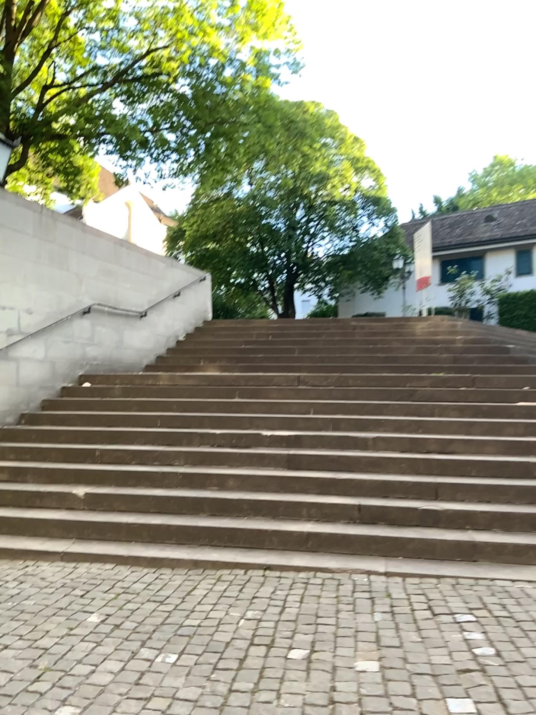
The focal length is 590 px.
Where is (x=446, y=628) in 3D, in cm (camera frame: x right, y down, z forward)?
(95, 148, 315)

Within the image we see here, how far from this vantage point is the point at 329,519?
4.62 metres

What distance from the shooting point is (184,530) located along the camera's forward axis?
4.75 meters

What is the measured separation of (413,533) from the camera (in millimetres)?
4316

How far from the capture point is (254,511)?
480 centimetres

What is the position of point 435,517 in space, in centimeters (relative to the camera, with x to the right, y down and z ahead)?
(127, 126, 447)

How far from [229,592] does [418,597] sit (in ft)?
3.82

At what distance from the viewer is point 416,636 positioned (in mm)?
3064

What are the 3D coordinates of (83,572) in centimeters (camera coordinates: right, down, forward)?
(-128, 156, 415)

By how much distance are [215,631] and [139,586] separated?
34.6 inches

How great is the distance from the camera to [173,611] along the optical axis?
3.45 metres

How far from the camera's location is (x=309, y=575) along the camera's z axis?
402 centimetres

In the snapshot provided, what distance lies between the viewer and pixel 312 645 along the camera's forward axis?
2.99m

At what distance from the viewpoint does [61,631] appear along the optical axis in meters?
3.21
